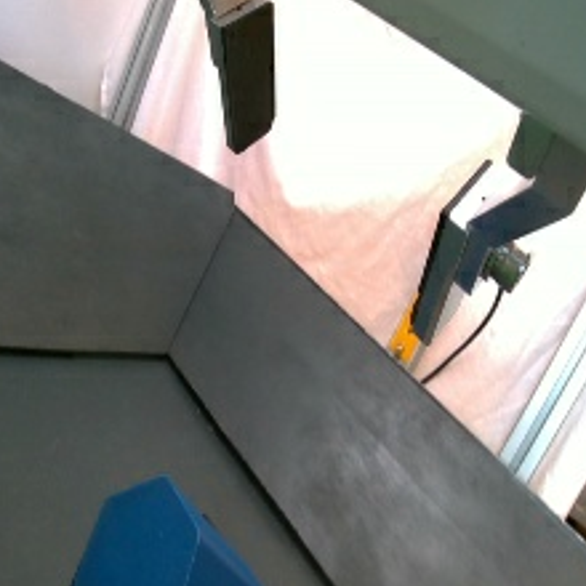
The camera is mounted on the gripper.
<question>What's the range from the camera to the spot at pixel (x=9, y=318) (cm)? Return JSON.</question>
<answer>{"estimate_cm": 37.8}</answer>
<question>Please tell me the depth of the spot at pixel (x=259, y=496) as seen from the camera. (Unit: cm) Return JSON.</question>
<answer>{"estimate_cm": 44.0}</answer>
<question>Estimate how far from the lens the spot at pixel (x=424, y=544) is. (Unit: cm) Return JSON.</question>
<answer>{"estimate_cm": 40.5}</answer>
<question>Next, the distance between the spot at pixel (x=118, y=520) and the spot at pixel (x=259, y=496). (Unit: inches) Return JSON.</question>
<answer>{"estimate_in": 11.3}</answer>
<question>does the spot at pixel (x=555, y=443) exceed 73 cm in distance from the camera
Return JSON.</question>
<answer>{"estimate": false}</answer>
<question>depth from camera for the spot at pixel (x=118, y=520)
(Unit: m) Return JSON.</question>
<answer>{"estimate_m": 0.170}</answer>
